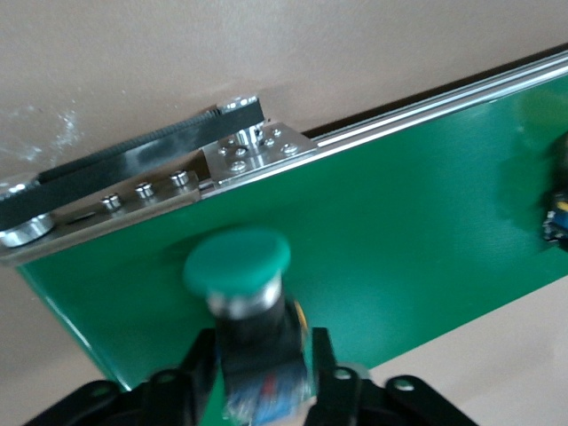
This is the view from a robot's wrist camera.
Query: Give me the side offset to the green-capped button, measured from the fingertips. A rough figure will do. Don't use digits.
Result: Left: twelve millimetres.
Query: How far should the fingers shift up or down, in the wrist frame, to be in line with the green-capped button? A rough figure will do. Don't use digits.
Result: Up: forty-five millimetres.
